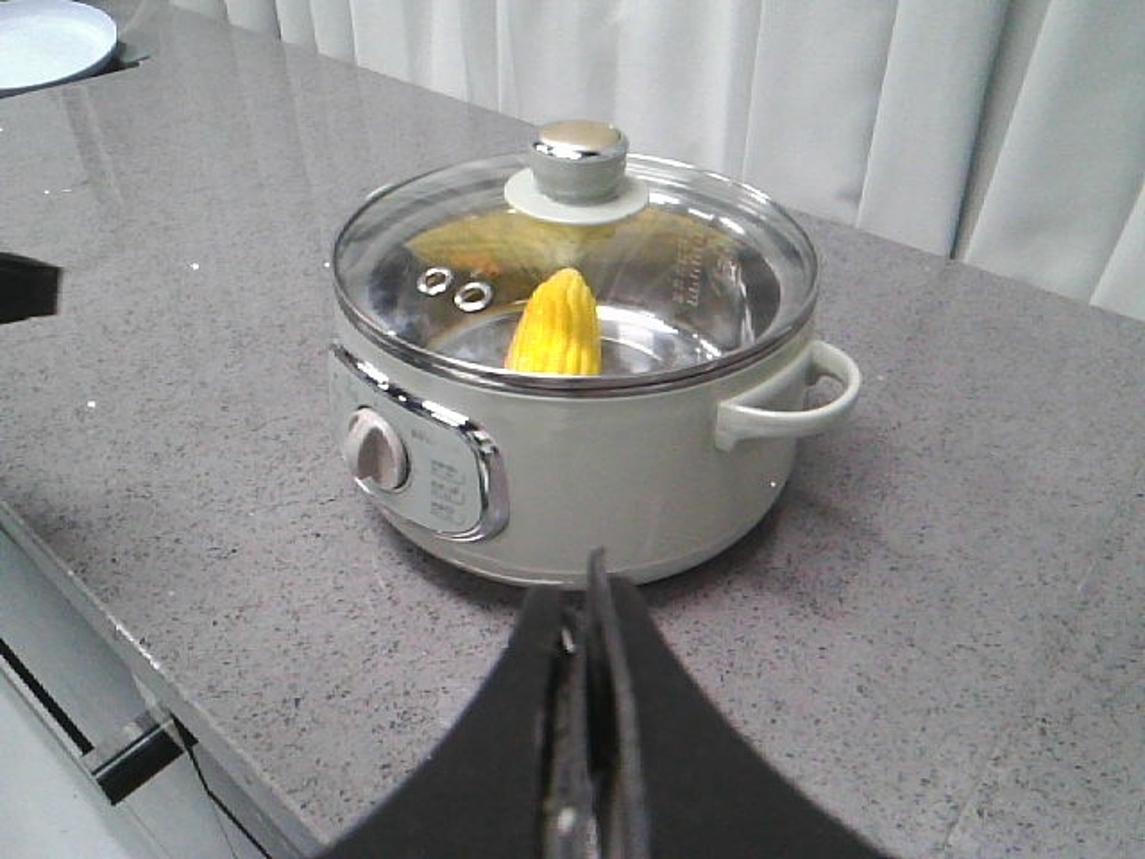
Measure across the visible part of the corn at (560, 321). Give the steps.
Actual span ~ 4.4 cm
Opposite edges: (519, 321), (600, 321)
Apparent span = 600 - 519 = 81 px
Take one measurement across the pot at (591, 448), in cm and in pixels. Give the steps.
Actual span ~ 23.4 cm
Opposite edges: (332, 366), (858, 373)
Apparent span = sqrt((858 - 332)**2 + (373 - 366)**2) = 526 px
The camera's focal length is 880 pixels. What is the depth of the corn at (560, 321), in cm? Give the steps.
Distance from the camera = focal length * actual span / apparent span = 880 * 4.4 / 81 = 47.8 cm
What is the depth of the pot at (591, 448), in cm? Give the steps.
Distance from the camera = focal length * actual span / apparent span = 880 * 23.4 / 526 = 39.1 cm
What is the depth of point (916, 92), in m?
0.673
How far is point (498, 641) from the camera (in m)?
0.416
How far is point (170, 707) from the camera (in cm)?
40.8
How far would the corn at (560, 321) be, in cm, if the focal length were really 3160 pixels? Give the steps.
Distance from the camera = focal length * actual span / apparent span = 3160 * 4.4 / 81 = 171.7 cm
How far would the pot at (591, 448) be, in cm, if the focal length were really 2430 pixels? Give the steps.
Distance from the camera = focal length * actual span / apparent span = 2430 * 23.4 / 526 = 108.1 cm
